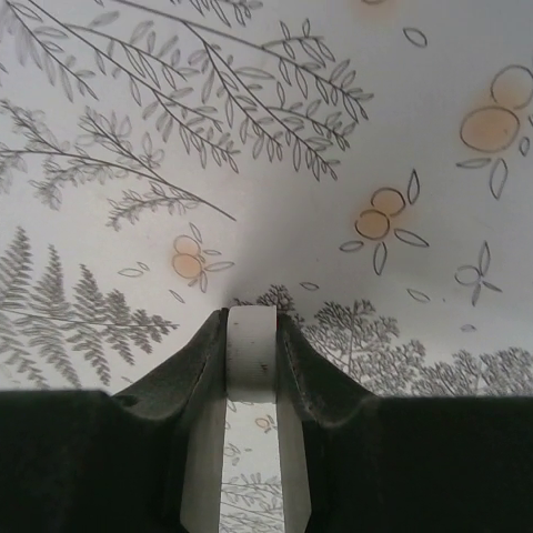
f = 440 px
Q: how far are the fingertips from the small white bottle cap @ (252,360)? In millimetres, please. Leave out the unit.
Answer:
18
